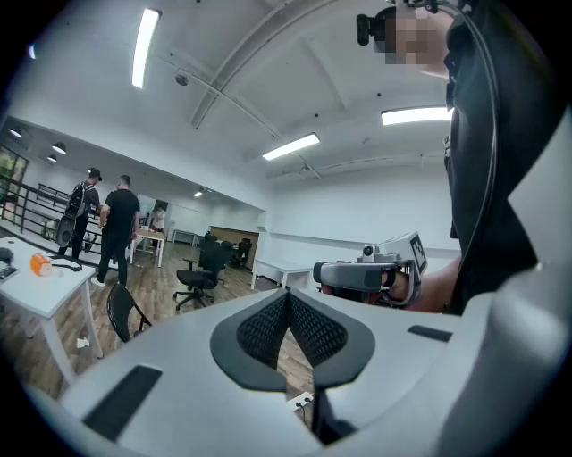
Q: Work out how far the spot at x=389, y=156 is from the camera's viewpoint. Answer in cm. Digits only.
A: 198.7
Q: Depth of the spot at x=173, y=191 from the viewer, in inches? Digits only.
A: 188.8
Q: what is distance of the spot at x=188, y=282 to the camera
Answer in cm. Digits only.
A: 149.8
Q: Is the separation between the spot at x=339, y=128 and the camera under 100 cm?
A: no
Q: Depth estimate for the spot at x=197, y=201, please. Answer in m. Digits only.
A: 5.383
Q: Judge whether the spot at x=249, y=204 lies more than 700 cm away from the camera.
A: no
